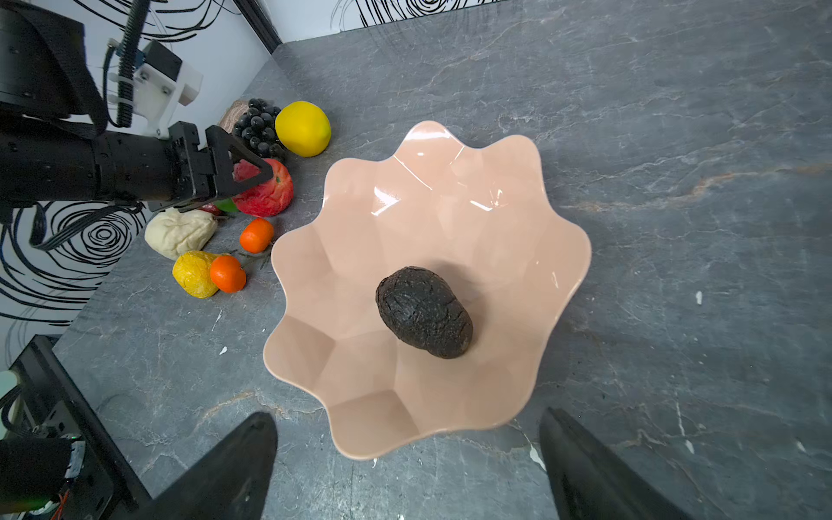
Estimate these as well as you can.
1. Tell me how much farther the gripper must advance to line up with the dark avocado seen at x=423, y=313. Measure in m. Just the number.
0.103
2. How far must the arm move sideways so the gripper is aligned with the dark avocado seen at x=423, y=313 in m? Just the number. Use signs: + is right.
0.014
3. Along the approach axis only, how far from the fingertips to the fruit bowl seen at x=446, y=208 in m? Just the number.
0.212
4. Is the fruit bowl seen at x=446, y=208 to your left, gripper-wise?
no
